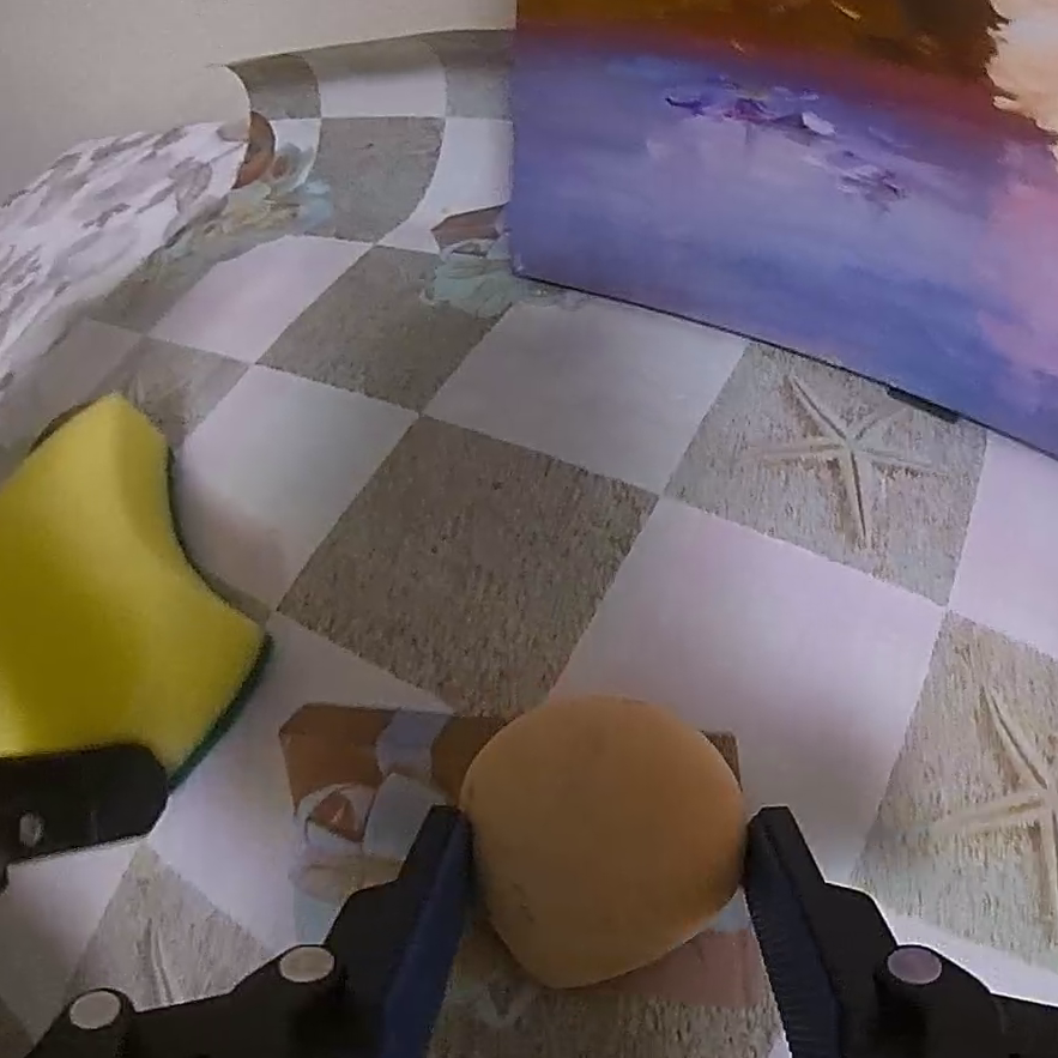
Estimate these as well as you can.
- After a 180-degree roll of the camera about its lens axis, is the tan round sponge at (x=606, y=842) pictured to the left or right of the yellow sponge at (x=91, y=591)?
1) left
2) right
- 1) left
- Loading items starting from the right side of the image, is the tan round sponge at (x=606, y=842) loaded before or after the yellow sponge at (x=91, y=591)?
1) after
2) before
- 2) before
